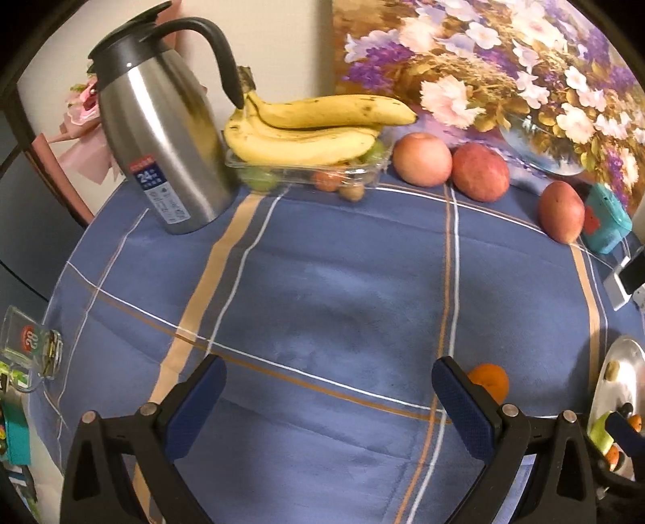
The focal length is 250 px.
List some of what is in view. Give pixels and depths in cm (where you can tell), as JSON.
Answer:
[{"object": "steel kettle", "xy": [161, 137], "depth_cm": 16.6}, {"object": "mandarin", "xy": [489, 381], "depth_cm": 13.7}, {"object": "glass mug", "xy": [28, 350]}]

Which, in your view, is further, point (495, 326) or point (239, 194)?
point (239, 194)

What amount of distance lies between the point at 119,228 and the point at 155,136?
236 millimetres

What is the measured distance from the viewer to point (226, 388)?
0.176 metres

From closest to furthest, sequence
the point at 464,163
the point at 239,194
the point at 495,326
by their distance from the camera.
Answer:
the point at 495,326, the point at 464,163, the point at 239,194

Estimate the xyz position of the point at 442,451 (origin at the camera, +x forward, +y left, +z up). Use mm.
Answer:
(139, -87, -126)

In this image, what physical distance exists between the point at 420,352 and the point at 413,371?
1.6 cm

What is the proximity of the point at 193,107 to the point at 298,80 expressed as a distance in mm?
200

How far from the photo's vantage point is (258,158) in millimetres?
226

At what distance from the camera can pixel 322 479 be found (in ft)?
0.452

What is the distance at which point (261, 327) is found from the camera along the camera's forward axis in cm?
20.0

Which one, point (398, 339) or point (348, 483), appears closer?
point (348, 483)

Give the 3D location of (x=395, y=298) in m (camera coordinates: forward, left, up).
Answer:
(0.202, -0.058, -0.013)

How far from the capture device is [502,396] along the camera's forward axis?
132mm

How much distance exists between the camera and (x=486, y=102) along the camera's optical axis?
19.8 cm

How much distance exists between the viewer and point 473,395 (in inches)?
2.88

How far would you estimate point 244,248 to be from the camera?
9.56 inches

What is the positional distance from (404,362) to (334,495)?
0.386 feet
